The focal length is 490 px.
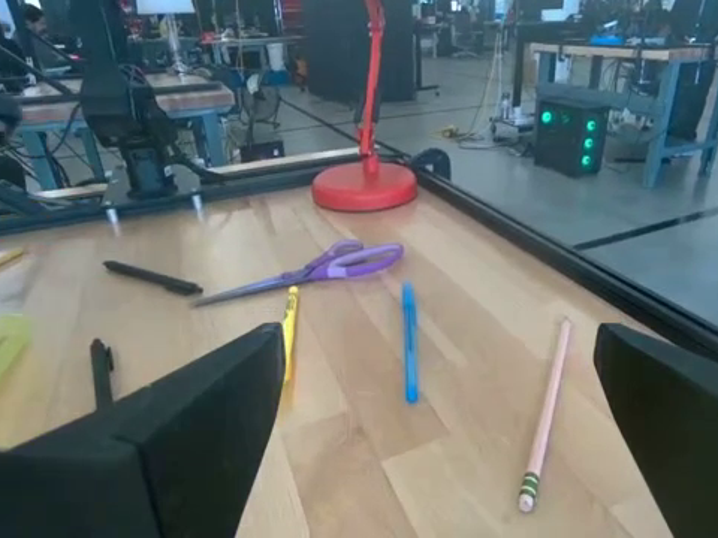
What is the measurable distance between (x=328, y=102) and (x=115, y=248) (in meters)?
4.21

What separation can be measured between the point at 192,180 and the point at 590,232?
2282 millimetres

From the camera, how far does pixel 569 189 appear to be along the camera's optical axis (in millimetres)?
3094

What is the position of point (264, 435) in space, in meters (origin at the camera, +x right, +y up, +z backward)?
(-0.018, -0.032, -0.095)

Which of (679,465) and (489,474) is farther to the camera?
(489,474)

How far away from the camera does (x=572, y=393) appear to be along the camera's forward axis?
314 millimetres

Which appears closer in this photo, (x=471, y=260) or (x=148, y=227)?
(x=471, y=260)

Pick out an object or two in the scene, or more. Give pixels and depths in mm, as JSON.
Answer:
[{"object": "scissors", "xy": [308, 272], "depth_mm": 487}]

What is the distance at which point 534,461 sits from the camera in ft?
0.86

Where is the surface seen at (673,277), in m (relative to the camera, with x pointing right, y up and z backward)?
(1.398, -0.036, -2.027)

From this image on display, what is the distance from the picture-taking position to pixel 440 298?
1.433 ft

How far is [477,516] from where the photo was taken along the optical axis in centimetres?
24.2

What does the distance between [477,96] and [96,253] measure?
4.25 m

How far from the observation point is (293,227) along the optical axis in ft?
2.02

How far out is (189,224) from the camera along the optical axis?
2.131 ft

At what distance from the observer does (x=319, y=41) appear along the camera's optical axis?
14.086 feet

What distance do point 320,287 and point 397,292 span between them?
7.4 centimetres

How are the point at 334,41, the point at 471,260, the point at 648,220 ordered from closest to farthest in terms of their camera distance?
the point at 471,260, the point at 648,220, the point at 334,41
